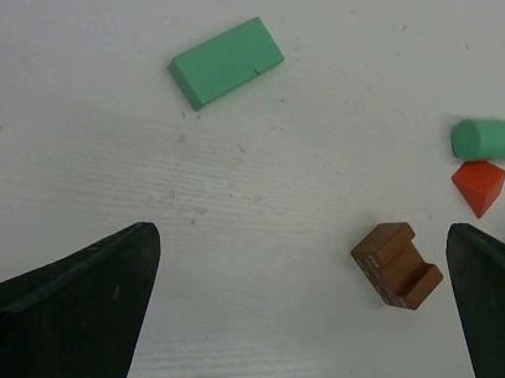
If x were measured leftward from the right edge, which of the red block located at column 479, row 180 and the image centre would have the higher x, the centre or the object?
The centre
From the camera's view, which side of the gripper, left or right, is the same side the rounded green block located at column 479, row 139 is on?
Right
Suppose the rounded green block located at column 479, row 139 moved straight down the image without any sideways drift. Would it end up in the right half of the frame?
Yes
